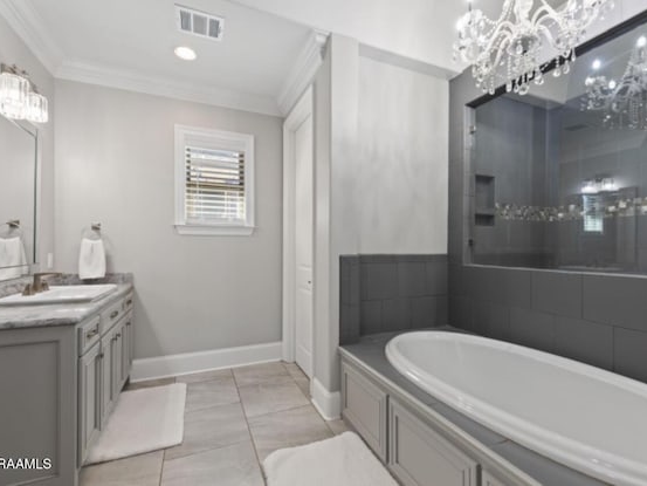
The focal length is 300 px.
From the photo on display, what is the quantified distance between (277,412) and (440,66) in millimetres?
2924

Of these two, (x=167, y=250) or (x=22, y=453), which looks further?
(x=167, y=250)

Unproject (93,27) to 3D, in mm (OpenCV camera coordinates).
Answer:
(-1582, -1479, 2044)

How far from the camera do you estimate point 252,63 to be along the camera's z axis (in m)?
2.41

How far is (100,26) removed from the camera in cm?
203

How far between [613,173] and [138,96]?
142 inches

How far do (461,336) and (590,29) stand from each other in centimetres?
207

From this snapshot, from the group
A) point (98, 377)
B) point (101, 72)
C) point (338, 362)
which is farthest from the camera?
point (101, 72)

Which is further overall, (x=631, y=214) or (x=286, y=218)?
(x=286, y=218)

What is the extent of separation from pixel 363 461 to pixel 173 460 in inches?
41.1

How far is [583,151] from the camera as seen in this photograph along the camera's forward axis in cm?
207

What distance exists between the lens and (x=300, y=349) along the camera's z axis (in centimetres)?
285

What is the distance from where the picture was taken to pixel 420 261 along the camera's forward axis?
247cm

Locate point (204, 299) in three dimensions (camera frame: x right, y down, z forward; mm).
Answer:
(-1119, 528, 2794)

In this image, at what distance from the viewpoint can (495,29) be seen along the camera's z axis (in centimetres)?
159

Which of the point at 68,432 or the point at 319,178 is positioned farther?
the point at 319,178

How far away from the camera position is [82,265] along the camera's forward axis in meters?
2.31

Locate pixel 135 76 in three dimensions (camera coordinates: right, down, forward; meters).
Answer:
(-1.60, -1.41, 2.53)

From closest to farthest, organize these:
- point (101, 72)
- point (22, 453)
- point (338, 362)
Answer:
1. point (22, 453)
2. point (338, 362)
3. point (101, 72)

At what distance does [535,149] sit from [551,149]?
4.5 inches

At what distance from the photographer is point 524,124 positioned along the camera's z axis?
2.42 m

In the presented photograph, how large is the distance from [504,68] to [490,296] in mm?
1717

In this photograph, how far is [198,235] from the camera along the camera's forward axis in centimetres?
278
